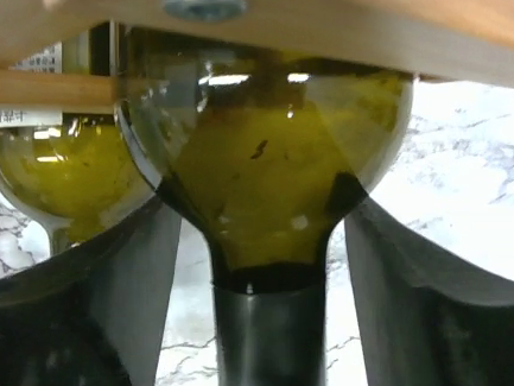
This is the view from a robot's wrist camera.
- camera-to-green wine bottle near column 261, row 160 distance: 9 cm
